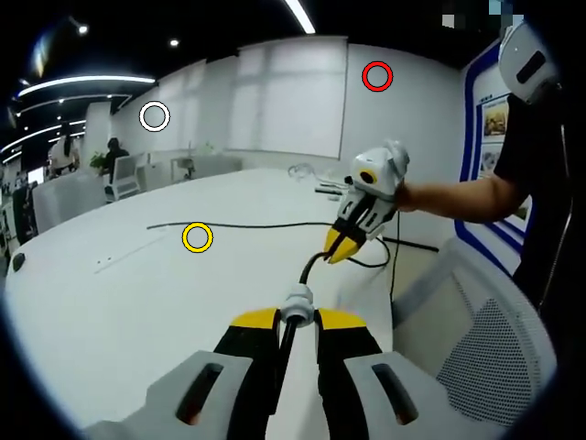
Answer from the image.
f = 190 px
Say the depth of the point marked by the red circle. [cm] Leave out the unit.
174.7

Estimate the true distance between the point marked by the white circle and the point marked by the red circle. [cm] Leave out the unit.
450.0

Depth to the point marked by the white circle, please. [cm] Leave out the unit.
306.5

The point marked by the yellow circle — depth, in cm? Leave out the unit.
48.3

